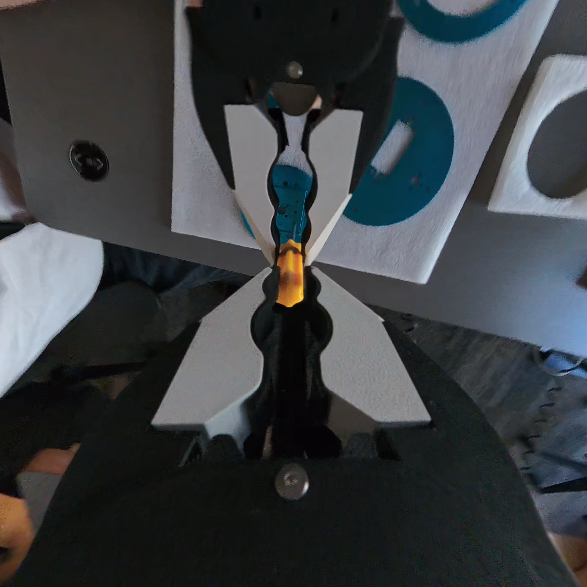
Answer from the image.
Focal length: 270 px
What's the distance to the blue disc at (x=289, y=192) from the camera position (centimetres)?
The camera is 25.9 centimetres from the blue disc at (x=289, y=192).
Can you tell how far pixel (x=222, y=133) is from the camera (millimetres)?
Its depth is about 137 millimetres.
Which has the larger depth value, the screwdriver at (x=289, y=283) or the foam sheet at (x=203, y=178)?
The foam sheet is the farther one.
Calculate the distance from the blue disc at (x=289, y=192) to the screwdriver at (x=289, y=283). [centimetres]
Around 14.4 centimetres.
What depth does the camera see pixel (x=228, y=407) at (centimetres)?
The depth is 6.7 centimetres.
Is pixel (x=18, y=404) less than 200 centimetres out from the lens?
Yes
